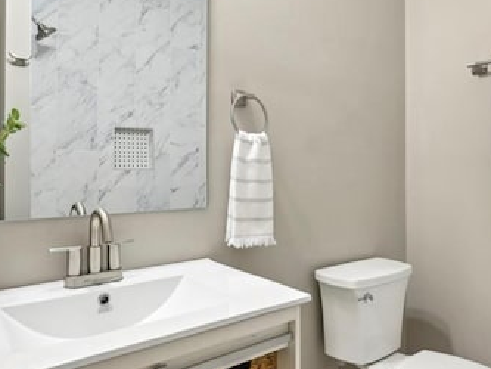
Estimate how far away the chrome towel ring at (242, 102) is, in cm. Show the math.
Edges: (235, 89), (235, 132)
True size ≈ 15.2 cm
Size in pixels = 132 - 89 = 43 px
Focal length ≈ 430 px
Distance from the camera = focal length × true size / size in pixels = 430 × 15.2 / 43 = 152.0 cm
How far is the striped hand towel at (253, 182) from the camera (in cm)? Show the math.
Edges: (245, 131), (250, 248)
True size ≈ 38.9 cm
Size in pixels = √((250 - 245)² + (248 - 131)²) = 117 px
Distance from the camera = focal length × true size / size in pixels = 430 × 38.9 / 117 = 143.0 cm
